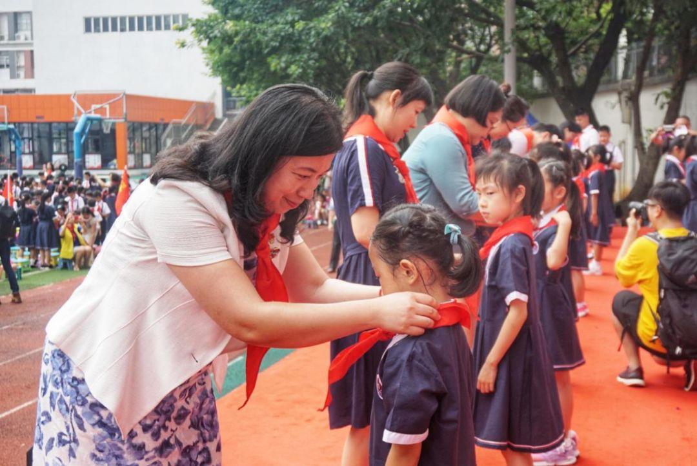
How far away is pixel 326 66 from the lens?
15250mm

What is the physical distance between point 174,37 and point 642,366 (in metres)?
36.2

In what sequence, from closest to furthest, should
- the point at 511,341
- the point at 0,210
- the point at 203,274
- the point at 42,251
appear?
the point at 203,274
the point at 511,341
the point at 0,210
the point at 42,251

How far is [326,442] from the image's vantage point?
13.4 ft

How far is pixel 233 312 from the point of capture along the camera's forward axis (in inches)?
69.1

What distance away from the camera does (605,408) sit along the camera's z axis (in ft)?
15.0

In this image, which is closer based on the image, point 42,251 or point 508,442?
point 508,442

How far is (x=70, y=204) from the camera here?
48.9 ft

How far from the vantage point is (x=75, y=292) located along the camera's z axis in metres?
1.93

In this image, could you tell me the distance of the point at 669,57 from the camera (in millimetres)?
15938

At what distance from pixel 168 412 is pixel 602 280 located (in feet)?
25.6

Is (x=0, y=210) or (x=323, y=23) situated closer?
(x=0, y=210)

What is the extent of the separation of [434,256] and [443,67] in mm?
13934

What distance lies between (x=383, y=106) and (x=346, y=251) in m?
0.61

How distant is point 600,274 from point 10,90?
2728 cm

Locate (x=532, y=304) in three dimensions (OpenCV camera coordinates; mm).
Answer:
(737, 287, 3199)

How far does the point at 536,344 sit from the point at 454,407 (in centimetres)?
120

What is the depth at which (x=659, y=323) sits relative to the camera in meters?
4.68

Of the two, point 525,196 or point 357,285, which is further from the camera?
point 525,196

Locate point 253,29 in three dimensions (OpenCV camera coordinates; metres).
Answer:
(-1.79, -3.85, 15.10)

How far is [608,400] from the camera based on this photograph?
15.4 feet

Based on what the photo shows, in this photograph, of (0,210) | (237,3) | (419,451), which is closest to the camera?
(419,451)

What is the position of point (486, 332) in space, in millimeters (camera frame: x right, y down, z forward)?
(565, 407, 3277)
